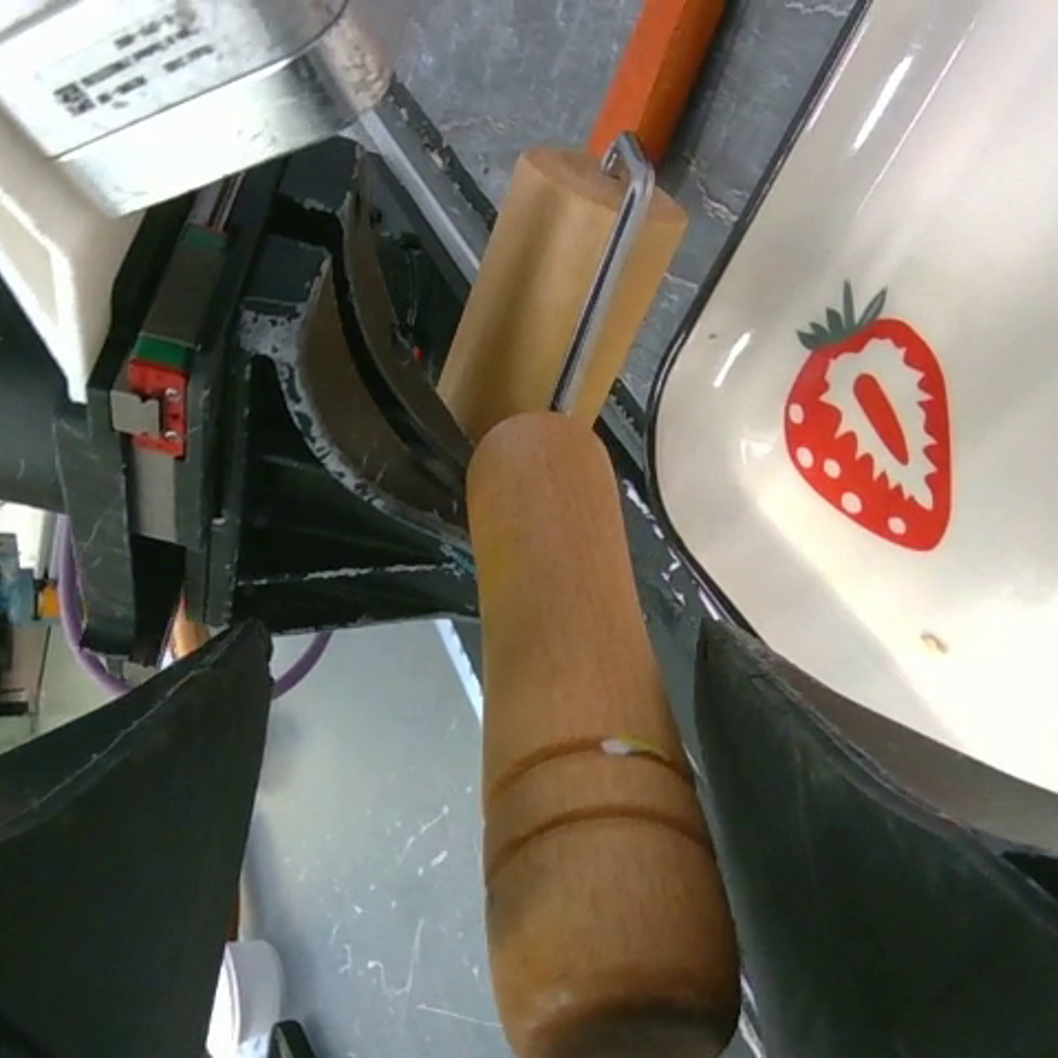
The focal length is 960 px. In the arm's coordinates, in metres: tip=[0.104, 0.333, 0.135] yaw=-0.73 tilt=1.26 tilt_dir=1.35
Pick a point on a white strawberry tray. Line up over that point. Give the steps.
White strawberry tray: pixel (1034, 435)
Going straight down, the gripper lands at: (949, 632)
Gap right in the picture: about 0.021 m
Gap up in the picture: about 0.042 m
Picture right, in the arm's axes = (cos(yaw), sin(yaw)) = (cos(-0.73), sin(-0.73)) = (0.745, -0.667)
Picture up, in the arm's axes = (-sin(yaw), cos(yaw)) = (0.667, 0.745)
Move = gap right * picture right + gap up * picture up = 0.021 * (0.745, -0.667) + 0.042 * (0.667, 0.745) = (0.044, 0.017) m
New position = tip + move = (0.104, 0.333) + (0.044, 0.017) = (0.148, 0.350) m
Distance to move = sqrt(0.044^2 + 0.017^2) = 0.047 m
Lined up before the move (within 0.02 m)? 0.047 >= 0.02, so no
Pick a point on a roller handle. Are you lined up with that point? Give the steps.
Roller handle: pixel (613, 959)
Going straight down, the gripper lands at: (949, 632)
Gap right in the picture: about 0.049 m (as if seen from straight overhead; perspective puts the point's pixel left of the landing spot)
Gap up in the picture: about -0.032 m
Picture right, in the arm's axes = (cos(yaw), sin(yaw)) = (cos(-0.73), sin(-0.73)) = (0.745, -0.667)
Picture up, in the arm's axes = (-sin(yaw), cos(yaw)) = (0.667, 0.745)
Move = gap right * picture right + gap up * picture up = 0.049 * (0.745, -0.667) + (-0.032) * (0.667, 0.745) = (0.015, -0.057) m
New position = tip + move = (0.104, 0.333) + (0.015, -0.057) = (0.119, 0.276) m
Distance to move = sqrt(0.015^2 + (-0.057)^2) = 0.059 m
Lined up (within 0.02 m)? 0.059 >= 0.02, so no
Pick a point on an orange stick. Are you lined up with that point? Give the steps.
Orange stick: pixel (666, 54)
Going straight down, the gripper lands at: (949, 632)
Gap right in the picture: about -0.069 m
Gap up in the picture: about 0.170 m
Picture right, in the arm's axes = (cos(yaw), sin(yaw)) = (cos(-0.73), sin(-0.73)) = (0.745, -0.667)
Picture up, in the arm's axes = (-sin(yaw), cos(yaw)) = (0.667, 0.745)
Move = gap right * picture right + gap up * picture up = -0.069 * (0.745, -0.667) + 0.170 * (0.667, 0.745) = (0.062, 0.173) m
New position = tip + move = (0.104, 0.333) + (0.062, 0.173) = (0.166, 0.506) m
Distance to move = sqrt(0.062^2 + 0.173^2) = 0.184 m
Lined up (within 0.02 m)? 0.184 >= 0.02, so no
